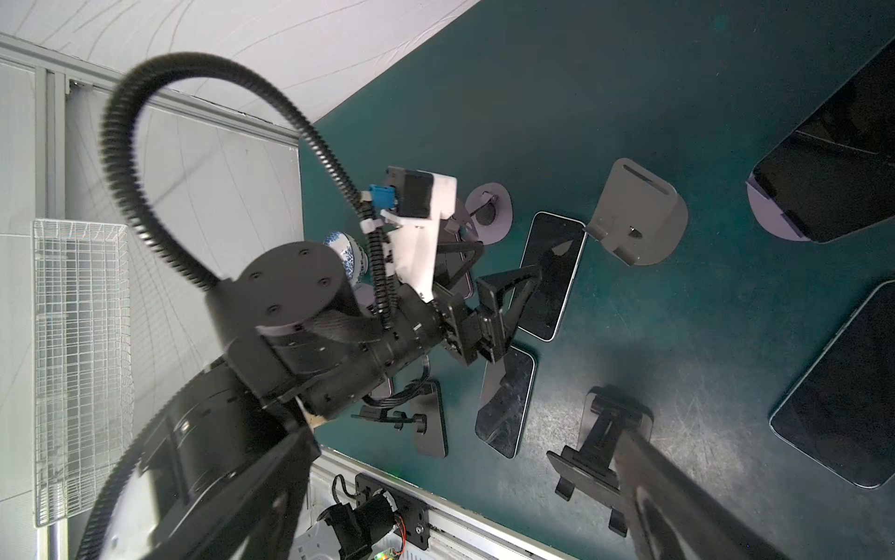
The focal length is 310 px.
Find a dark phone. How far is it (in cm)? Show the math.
Pixel: (508, 383)
Opposite edges: (495, 450), (514, 346)
Size in pixels = √((514 − 495)² + (450 − 346)²) = 106 px
Real size ≈ 14.6 cm
Distance from the camera = focal length × real size ÷ size in pixels = 310 × 14.6 ÷ 106 = 42.7 cm
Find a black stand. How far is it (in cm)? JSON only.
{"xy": [613, 413], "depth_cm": 34.0}
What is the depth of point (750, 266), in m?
0.29
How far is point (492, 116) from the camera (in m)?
0.47
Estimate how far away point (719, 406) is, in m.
0.31
